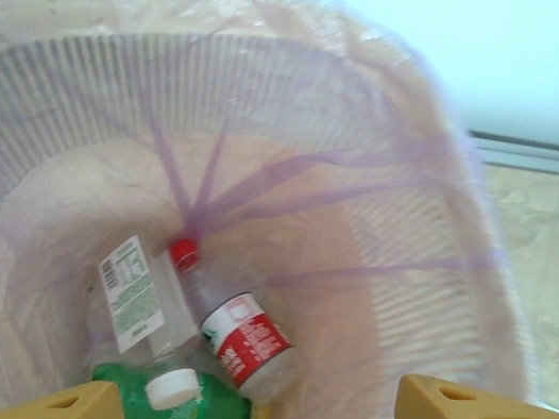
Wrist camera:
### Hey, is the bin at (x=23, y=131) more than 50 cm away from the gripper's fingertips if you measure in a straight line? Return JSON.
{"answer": false}

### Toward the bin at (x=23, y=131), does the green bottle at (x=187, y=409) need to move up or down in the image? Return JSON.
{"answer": "up"}

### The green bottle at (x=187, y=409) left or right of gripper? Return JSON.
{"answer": "left"}

